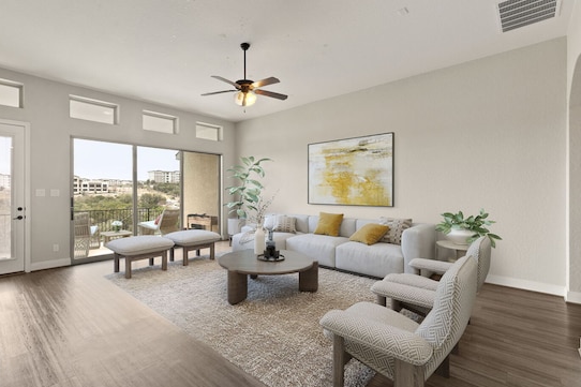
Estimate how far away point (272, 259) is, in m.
3.564
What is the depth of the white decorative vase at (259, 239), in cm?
371.7
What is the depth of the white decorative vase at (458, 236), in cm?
350.2
